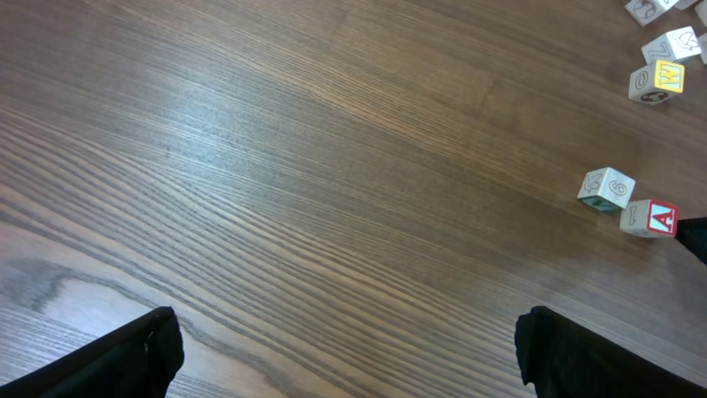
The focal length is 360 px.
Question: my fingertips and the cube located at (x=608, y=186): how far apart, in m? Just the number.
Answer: 0.334

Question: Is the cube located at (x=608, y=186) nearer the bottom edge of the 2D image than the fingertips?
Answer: no

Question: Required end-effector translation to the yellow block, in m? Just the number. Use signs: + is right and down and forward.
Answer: +0.309, -0.033, +0.299

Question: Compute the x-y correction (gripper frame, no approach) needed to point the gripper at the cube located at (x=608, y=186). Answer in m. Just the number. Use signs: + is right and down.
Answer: +0.234, +0.061

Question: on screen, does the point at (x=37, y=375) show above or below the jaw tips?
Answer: below

